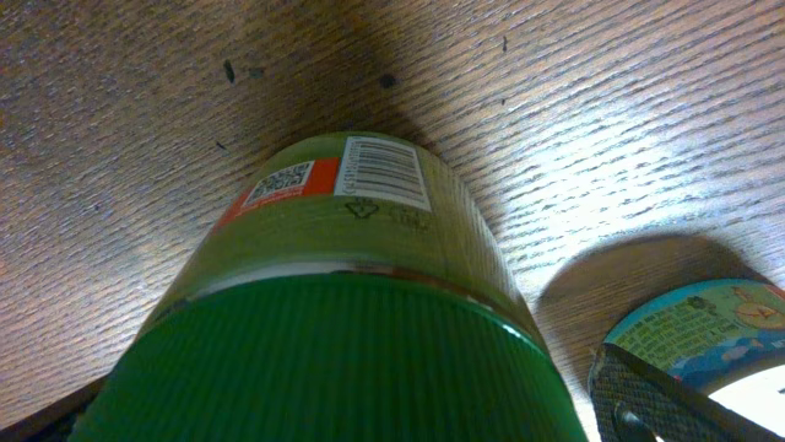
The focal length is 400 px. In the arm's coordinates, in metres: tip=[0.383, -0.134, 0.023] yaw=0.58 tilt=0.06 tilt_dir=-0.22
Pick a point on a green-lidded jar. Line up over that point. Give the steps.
Green-lidded jar: pixel (347, 243)
Spot straight below the gripper: (385, 288)
Error right in the picture: about -0.006 m
Error up in the picture: about 0.048 m
Picture right, in the arm's axes = (cos(yaw), sin(yaw)) = (cos(0.58), sin(0.58)) = (0.836, 0.548)
Picture up, in the arm's axes = (-sin(yaw), cos(yaw)) = (-0.548, 0.836)
Move = error right * picture right + error up * picture up = -0.006 * (0.836, 0.548) + 0.048 * (-0.548, 0.836) = (-0.031, 0.037) m
Target = tip + move = (0.383, -0.134) + (-0.031, 0.037) = (0.352, -0.097) m
Distance to move = sqrt((-0.031)^2 + 0.037^2) = 0.048 m
Lined up already (within 0.02 m)? 0.048 >= 0.02, so no
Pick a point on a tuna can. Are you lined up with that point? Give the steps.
Tuna can: pixel (704, 332)
Spot straight below the gripper: (385, 288)
Error right in the picture: about 0.089 m
Error up in the picture: about -0.003 m
Picture right, in the arm's axes = (cos(yaw), sin(yaw)) = (cos(0.58), sin(0.58)) = (0.836, 0.548)
Picture up, in the arm's axes = (-sin(yaw), cos(yaw)) = (-0.548, 0.836)
Move = error right * picture right + error up * picture up = 0.089 * (0.836, 0.548) + (-0.003) * (-0.548, 0.836) = (0.076, 0.046) m
Target = tip + move = (0.383, -0.134) + (0.076, 0.046) = (0.459, -0.088) m
Distance to move = sqrt(0.076^2 + 0.046^2) = 0.089 m
Lined up (within 0.02 m)? 0.089 >= 0.02, so no
